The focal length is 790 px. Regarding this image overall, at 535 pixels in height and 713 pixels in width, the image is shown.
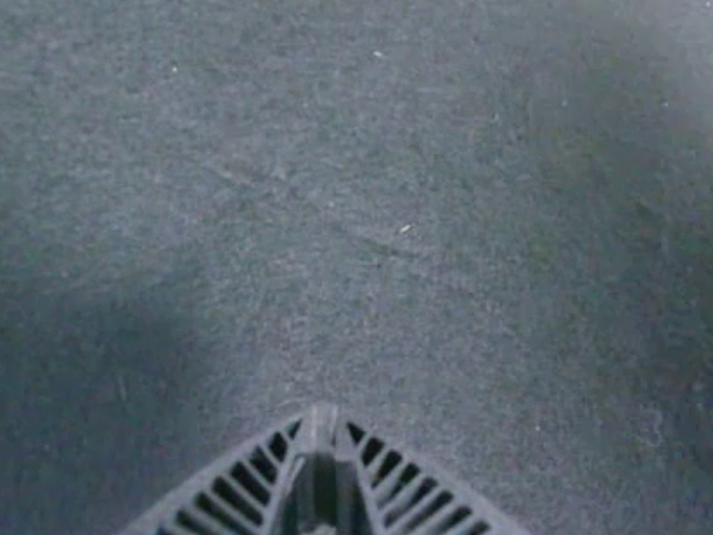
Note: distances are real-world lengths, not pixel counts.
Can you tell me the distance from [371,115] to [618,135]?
77 millimetres

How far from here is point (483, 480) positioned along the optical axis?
178mm

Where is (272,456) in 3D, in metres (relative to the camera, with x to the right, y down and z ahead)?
(-0.012, 0.028, 0.115)

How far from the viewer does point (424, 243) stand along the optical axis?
0.203m

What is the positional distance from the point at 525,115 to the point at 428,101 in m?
0.030

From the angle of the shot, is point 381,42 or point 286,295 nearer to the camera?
point 286,295

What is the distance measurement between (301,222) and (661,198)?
109 mm

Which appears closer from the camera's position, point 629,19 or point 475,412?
point 475,412

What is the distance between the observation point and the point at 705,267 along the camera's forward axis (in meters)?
0.221

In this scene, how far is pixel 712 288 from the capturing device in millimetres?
218

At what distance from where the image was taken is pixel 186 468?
0.164 metres

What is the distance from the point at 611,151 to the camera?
23.3 cm

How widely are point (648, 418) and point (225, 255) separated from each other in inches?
4.44

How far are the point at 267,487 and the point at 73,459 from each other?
0.227ft

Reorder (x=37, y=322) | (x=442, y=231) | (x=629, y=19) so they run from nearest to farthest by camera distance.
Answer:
(x=37, y=322) < (x=442, y=231) < (x=629, y=19)

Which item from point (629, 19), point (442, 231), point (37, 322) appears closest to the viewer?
point (37, 322)

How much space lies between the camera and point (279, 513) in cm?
10.4

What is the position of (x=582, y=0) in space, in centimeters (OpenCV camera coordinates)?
(7.4, -8.7, 25.8)

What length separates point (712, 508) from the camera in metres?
0.188

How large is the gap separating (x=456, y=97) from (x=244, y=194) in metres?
0.071

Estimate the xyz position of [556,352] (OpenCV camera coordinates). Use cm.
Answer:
(5.1, 2.2, 19.8)

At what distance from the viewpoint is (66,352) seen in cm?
16.8

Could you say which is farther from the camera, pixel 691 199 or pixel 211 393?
pixel 691 199
